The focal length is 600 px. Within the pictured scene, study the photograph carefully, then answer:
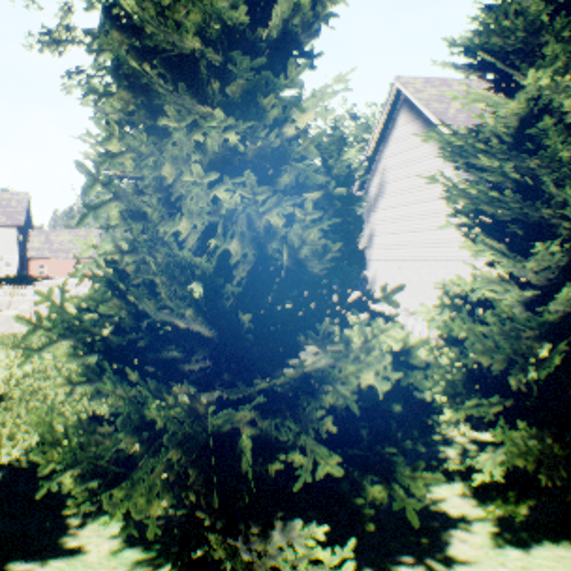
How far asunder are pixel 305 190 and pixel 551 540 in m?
6.68

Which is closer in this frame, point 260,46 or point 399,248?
point 260,46

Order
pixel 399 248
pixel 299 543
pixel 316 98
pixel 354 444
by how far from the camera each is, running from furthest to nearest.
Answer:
pixel 399 248
pixel 354 444
pixel 316 98
pixel 299 543

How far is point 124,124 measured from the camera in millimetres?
8408

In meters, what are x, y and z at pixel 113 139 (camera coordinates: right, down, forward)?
(-2.21, -1.88, 7.28)

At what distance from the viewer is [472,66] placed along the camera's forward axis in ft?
34.4

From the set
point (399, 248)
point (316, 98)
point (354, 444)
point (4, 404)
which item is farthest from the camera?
point (399, 248)

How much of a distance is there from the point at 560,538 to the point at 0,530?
8582 mm

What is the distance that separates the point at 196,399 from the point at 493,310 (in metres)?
4.63

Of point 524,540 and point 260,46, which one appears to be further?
point 524,540

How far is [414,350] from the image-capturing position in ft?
26.2

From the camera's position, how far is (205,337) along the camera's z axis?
27.5ft

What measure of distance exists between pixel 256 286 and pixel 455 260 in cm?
1641

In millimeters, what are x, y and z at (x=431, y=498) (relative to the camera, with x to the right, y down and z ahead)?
(2401, 3505, 11783)

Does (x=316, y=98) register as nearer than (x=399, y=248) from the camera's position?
Yes

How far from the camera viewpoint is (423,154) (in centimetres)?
2494

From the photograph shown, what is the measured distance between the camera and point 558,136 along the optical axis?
364 inches

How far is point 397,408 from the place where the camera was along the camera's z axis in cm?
904

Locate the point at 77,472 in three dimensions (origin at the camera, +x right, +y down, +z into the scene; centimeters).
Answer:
(-273, 233, 810)

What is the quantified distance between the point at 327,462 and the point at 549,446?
395 cm

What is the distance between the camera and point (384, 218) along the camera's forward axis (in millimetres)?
28729

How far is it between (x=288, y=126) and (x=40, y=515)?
7637 mm

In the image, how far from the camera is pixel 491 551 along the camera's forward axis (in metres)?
10.0
